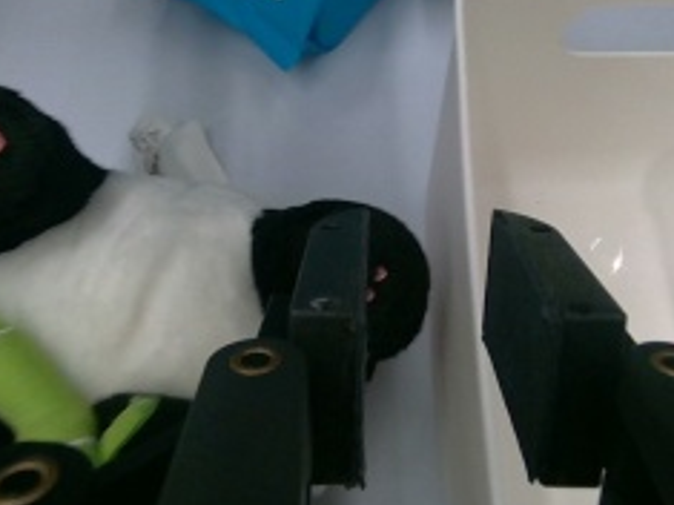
What depth does the camera see pixel column 334, row 472 at? (Unit: inches)
Answer:
3.1 inches.
How far does pixel column 285, row 391 lie from the point of view of this shot? (Unit: inches)
Answer:
2.6 inches.
Pixel column 187, row 271 and pixel column 7, row 30: how much farther off is the second one? (Unit: inches)
Answer:
6.3 inches.
what is distance of pixel column 136, row 377 to the camera
(Unit: inches)
Answer:
6.6 inches.
